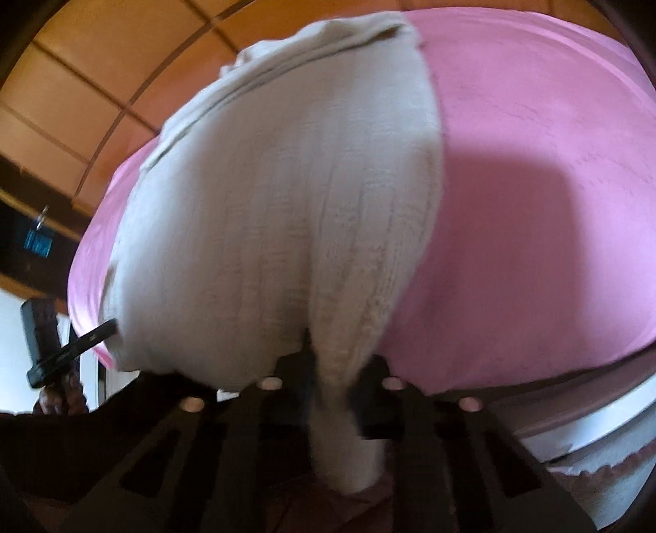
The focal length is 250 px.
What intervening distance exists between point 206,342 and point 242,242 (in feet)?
0.202

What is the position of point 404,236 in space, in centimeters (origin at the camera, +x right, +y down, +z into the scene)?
(3.0, -1.3, 9.7)

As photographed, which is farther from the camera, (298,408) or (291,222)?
(291,222)

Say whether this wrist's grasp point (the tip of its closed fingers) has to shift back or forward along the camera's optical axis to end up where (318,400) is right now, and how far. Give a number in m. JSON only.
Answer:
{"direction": "back", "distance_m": 0.040}

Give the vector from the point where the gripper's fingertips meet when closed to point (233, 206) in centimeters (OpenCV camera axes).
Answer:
(-6.0, -7.6, 1.6)

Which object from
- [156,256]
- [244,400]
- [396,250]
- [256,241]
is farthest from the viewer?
[156,256]

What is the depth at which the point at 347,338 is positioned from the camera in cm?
9.2

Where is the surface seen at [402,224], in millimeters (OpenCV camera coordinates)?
(30, -18, 98)

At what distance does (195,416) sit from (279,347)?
0.063 metres

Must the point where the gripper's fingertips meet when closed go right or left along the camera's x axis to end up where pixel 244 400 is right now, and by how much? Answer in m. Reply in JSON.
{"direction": "left", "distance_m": 0.027}

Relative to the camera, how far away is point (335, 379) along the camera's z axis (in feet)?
0.293

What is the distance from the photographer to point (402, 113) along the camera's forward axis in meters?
0.122

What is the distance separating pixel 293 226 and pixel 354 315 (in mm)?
54

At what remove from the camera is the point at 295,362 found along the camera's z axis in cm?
8.8

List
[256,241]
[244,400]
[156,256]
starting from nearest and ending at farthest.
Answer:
[244,400], [256,241], [156,256]

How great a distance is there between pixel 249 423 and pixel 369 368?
0.047 meters

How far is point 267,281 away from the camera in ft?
0.396

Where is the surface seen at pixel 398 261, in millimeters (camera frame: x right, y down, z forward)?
(27, -3, 95)

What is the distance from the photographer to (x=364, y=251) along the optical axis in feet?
0.329

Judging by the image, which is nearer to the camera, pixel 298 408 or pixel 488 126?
pixel 298 408

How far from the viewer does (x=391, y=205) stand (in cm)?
10.1

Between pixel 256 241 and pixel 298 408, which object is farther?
pixel 256 241

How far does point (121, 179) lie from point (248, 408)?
31.01 inches

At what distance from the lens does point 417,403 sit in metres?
0.065

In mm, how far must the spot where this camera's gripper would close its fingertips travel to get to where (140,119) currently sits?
777

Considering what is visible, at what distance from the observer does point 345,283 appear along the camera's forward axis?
0.099 metres

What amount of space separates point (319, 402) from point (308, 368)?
0.017 meters
